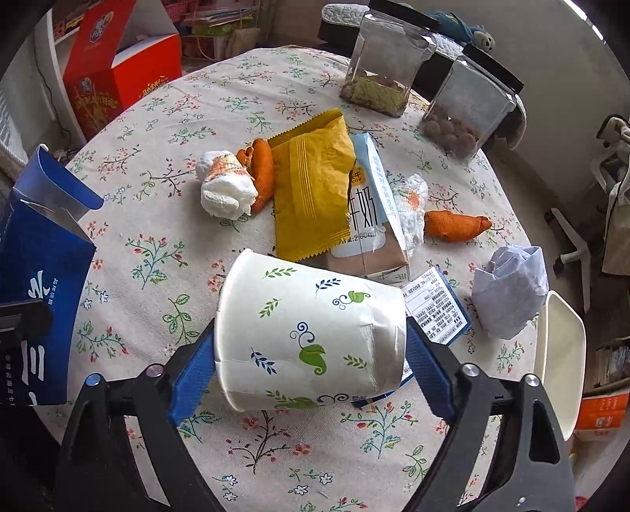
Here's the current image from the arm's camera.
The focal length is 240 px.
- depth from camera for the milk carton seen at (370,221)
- About 14.4 cm from the camera.
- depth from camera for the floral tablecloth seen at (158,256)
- About 15.1 cm from the camera.
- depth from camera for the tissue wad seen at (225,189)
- About 13.9 cm from the camera.
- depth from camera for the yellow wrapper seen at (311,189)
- About 15.5 cm from the camera.
